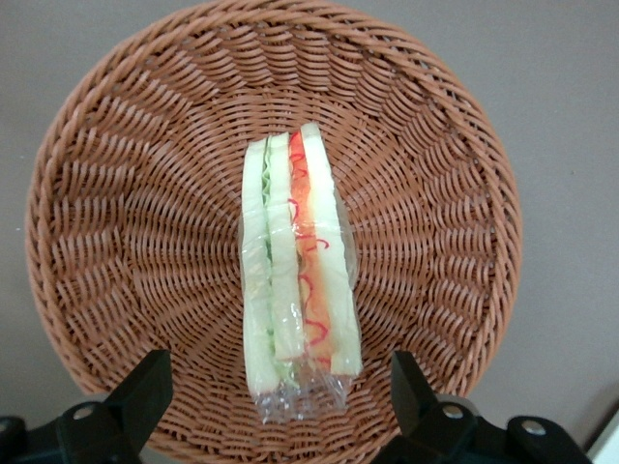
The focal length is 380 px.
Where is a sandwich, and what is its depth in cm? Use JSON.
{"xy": [295, 262], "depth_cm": 16.6}
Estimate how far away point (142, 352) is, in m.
0.26
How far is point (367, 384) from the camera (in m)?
0.27
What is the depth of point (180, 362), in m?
0.27
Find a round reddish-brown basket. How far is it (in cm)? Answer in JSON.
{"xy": [117, 214], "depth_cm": 25.8}
